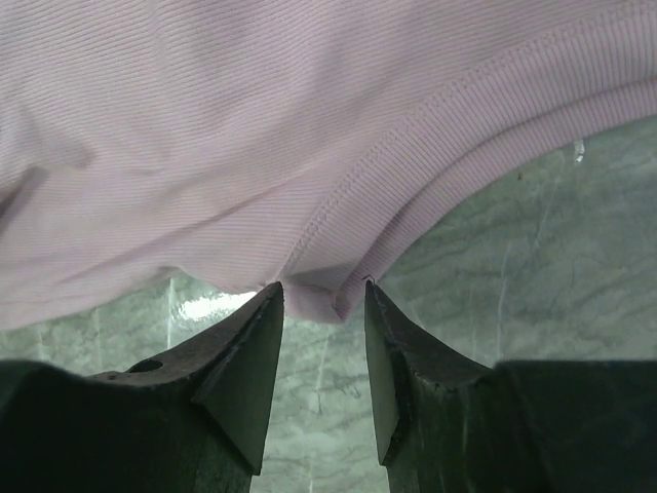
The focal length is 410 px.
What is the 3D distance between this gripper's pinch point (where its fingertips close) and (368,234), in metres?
0.03

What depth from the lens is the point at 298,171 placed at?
154mm

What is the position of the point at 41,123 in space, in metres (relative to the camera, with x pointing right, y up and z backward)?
(-0.123, 0.050, -0.166)

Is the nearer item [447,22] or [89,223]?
[447,22]

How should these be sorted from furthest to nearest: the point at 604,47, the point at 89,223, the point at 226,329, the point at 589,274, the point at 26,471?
the point at 89,223
the point at 589,274
the point at 604,47
the point at 226,329
the point at 26,471

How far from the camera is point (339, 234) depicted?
14.9 centimetres

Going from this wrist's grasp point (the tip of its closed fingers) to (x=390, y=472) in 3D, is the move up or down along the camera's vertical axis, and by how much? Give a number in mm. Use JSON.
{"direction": "down", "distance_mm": 27}

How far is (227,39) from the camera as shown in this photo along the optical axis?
140 mm

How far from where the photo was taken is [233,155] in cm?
15.3

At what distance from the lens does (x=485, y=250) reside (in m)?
0.16

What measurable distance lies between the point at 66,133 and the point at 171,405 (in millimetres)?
159

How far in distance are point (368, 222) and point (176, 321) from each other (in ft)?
0.35

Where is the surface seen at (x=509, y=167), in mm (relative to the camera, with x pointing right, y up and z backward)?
(62, 27, -144)

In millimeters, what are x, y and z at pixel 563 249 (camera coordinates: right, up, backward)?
(85, -2, -150)

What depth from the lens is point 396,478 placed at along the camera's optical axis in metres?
0.08

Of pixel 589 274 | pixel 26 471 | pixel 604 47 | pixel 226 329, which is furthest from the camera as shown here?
pixel 589 274

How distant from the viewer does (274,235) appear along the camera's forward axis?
151 millimetres

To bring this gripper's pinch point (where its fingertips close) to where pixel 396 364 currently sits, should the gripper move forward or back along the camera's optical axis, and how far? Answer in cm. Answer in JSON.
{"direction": "back", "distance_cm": 7.1}

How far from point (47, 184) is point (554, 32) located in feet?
0.69

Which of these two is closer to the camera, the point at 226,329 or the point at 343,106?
the point at 226,329

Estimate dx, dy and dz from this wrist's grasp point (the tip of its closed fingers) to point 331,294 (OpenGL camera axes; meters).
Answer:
(0.003, -0.002, -0.016)

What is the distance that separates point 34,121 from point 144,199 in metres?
0.06

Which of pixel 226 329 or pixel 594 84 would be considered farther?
pixel 594 84

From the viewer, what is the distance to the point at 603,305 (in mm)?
153

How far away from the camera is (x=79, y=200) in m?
0.18

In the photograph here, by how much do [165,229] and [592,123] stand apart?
0.548 feet

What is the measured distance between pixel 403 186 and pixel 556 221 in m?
0.06
